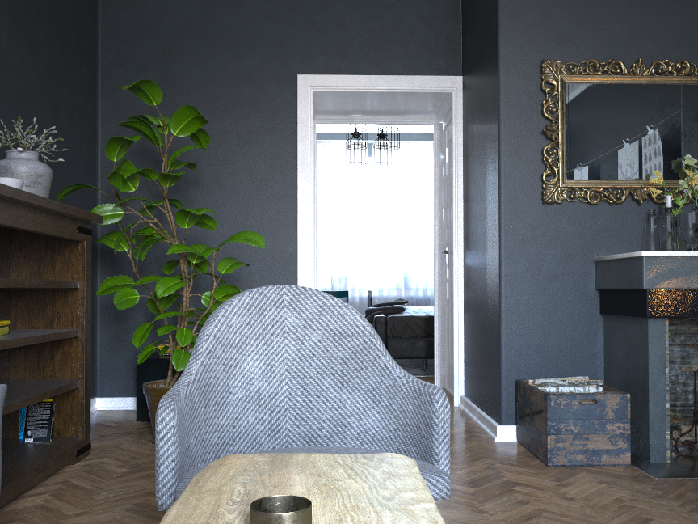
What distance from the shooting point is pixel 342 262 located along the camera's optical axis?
9.46 m

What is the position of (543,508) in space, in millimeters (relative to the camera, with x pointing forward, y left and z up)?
(2582, -709, -898)

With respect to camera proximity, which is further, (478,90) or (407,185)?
(407,185)

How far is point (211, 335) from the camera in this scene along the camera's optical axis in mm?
1687

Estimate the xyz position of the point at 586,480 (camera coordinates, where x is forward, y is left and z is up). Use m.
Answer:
(2.95, -0.99, -0.91)

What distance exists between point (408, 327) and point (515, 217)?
10.1 ft

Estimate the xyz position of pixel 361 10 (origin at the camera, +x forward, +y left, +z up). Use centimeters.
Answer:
(501, -9, 175)

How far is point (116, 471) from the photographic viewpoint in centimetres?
316

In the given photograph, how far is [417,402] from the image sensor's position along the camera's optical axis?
1671mm

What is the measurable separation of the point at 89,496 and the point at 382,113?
3917 millimetres

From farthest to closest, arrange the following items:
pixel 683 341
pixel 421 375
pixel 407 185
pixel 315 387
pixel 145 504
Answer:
pixel 407 185 > pixel 421 375 > pixel 683 341 > pixel 145 504 > pixel 315 387

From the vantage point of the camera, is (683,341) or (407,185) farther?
(407,185)

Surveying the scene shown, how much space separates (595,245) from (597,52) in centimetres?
104

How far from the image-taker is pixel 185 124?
12.4 ft

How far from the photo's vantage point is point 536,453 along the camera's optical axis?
3360 mm

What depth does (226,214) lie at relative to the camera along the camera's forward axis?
4.93 metres

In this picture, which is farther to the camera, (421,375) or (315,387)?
(421,375)

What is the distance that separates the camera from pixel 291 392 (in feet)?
5.90

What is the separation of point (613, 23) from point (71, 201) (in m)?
3.32

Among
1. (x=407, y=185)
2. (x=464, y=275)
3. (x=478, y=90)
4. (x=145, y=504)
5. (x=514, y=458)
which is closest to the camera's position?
(x=145, y=504)

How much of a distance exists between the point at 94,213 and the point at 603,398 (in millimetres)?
2703

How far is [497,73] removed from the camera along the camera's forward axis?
3887 mm

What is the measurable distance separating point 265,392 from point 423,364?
536 cm
